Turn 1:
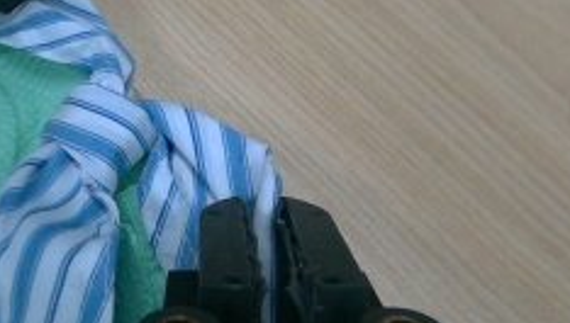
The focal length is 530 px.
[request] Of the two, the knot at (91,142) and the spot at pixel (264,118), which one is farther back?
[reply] The spot at pixel (264,118)
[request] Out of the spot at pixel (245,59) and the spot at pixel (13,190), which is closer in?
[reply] The spot at pixel (13,190)
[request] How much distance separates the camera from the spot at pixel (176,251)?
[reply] 3.7 in
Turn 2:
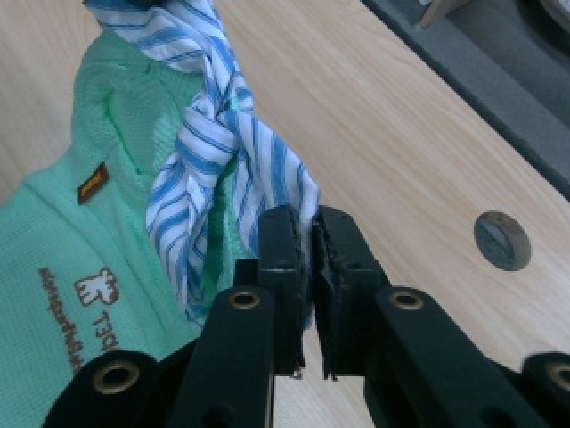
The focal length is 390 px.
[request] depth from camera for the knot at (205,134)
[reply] 3.9 in
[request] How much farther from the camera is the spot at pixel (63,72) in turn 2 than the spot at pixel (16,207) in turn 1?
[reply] 7.2 in
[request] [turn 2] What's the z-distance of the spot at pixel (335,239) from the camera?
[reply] 3.3 in
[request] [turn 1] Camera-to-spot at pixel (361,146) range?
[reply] 5.8 in
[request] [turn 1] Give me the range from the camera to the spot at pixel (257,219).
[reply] 3.6 in
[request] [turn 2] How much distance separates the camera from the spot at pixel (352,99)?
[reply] 12.8 in
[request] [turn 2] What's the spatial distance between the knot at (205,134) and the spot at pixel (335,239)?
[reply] 1.7 in
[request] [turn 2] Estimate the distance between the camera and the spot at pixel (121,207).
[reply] 8.6 in
